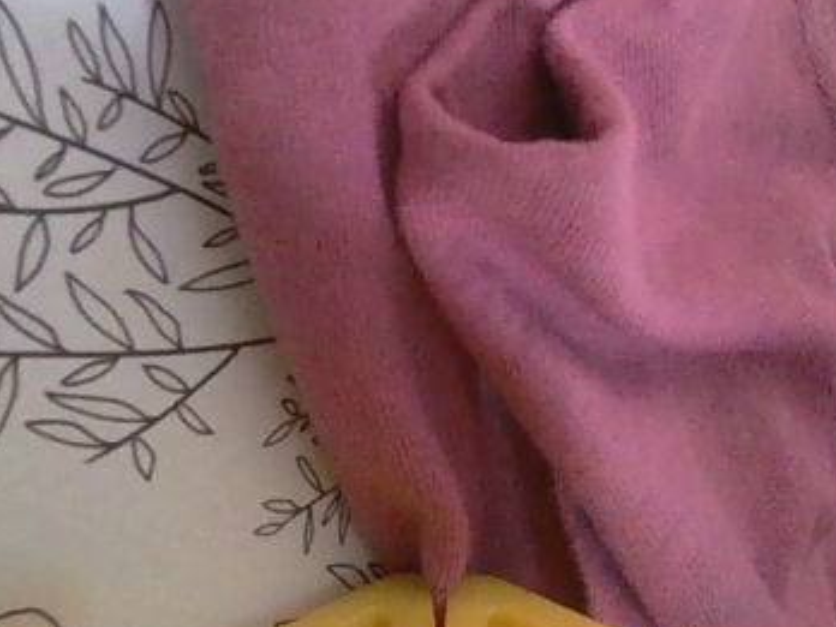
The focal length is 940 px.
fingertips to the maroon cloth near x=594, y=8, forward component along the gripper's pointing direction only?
About 0.021 m.
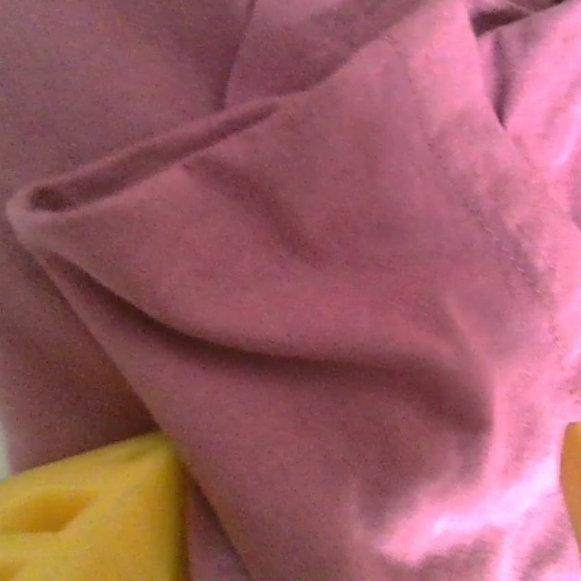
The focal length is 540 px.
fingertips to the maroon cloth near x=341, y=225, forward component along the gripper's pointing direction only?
About 0.022 m.
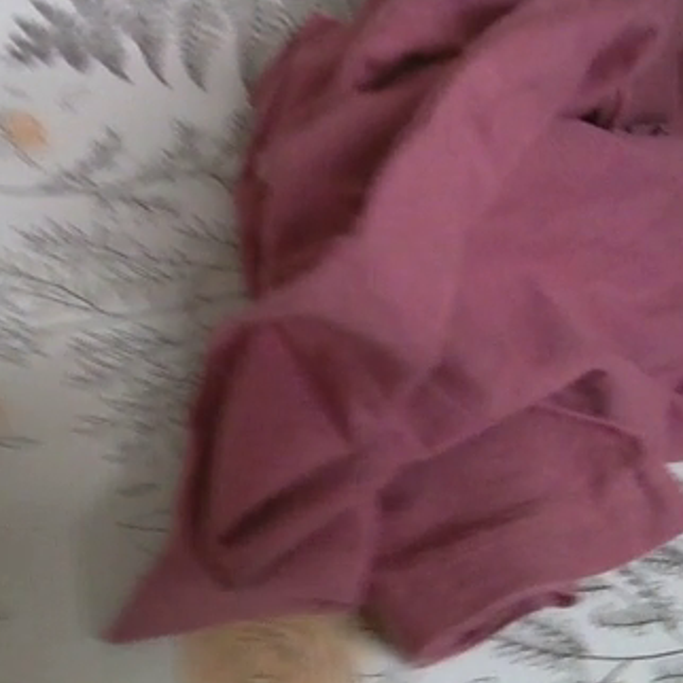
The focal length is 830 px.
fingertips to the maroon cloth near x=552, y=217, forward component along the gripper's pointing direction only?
About 0.144 m.
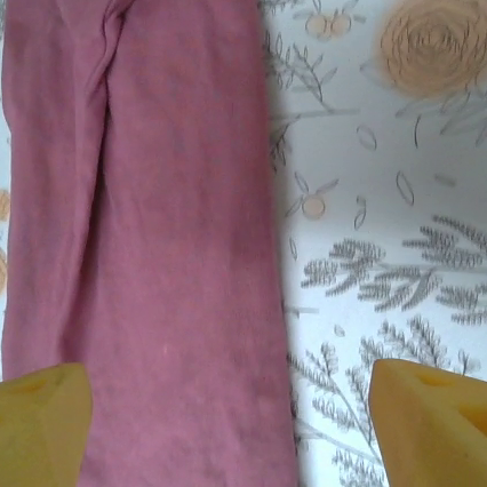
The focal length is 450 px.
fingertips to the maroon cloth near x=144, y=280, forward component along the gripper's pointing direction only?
About 0.100 m.
